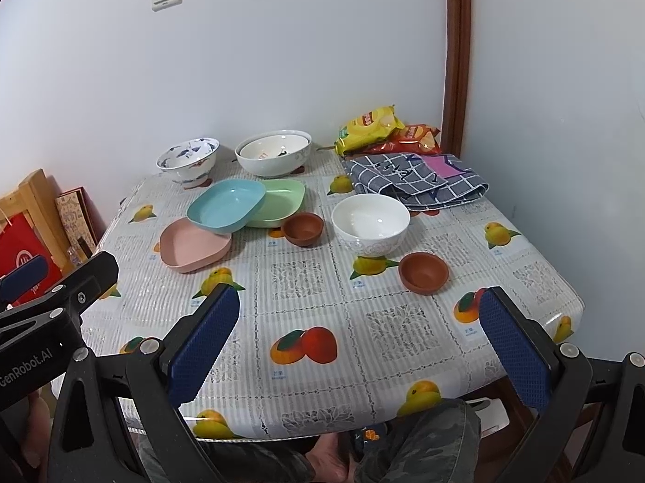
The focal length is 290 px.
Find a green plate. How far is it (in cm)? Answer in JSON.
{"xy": [284, 194], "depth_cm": 59.8}
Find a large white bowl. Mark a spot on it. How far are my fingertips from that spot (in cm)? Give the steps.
Where the fingertips would meet: pixel (361, 285), depth ≈ 12.9 cm
Large white bowl: pixel (369, 223), depth ≈ 48.4 cm
Forward = object depth - fingertip depth = 48.4 - 12.9 = 35.5 cm
Right of the fingertips ≈ 1.8 cm
Down from the fingertips ≈ -0.8 cm
Distance = sqrt(forward^2 + right^2 + down^2) = sqrt(35.5^2 + 1.8^2 + (-0.8)^2) = 35.6 cm
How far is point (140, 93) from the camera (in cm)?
57.3
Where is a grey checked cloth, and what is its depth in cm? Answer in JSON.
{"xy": [423, 182], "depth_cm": 58.3}
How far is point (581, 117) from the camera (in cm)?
39.6
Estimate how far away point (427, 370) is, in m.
0.287
